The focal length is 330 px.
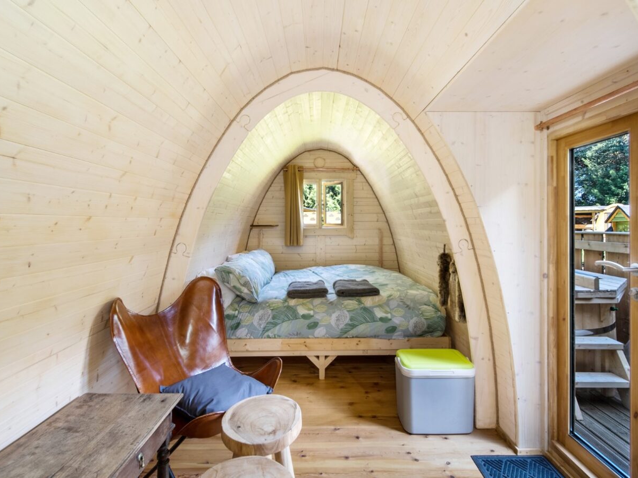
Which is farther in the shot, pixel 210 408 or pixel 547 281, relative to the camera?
pixel 547 281

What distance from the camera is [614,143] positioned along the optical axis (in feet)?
5.51

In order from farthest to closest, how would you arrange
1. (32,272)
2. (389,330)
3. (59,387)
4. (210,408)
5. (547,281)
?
(389,330), (547,281), (210,408), (59,387), (32,272)

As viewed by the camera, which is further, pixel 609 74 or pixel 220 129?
pixel 220 129

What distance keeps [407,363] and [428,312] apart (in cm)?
79

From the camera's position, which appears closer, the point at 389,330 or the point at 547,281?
the point at 547,281

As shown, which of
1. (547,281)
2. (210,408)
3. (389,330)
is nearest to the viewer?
(210,408)

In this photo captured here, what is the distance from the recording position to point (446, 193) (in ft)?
7.61

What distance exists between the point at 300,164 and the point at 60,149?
399 centimetres

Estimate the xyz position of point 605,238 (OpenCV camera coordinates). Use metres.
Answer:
(1.45, 0.00, 1.77)

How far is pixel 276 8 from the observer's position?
4.99 feet

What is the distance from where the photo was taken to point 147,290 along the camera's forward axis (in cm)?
211

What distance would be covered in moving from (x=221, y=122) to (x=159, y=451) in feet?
6.05

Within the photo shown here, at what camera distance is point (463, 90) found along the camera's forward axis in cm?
179

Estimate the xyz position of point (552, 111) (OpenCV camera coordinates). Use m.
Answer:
(1.33, -0.73, 1.98)

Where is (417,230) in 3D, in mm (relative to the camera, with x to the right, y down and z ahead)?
(1007, -90, 3492)

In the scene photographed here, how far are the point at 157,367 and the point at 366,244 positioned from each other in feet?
12.0

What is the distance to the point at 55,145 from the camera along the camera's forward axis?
3.42 ft

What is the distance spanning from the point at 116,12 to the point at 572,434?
2955 mm

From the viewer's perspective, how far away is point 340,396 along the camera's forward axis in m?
2.75

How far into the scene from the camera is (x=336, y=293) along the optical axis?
3.12 metres

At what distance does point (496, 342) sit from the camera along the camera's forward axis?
2.27 meters

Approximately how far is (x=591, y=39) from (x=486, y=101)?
64 cm
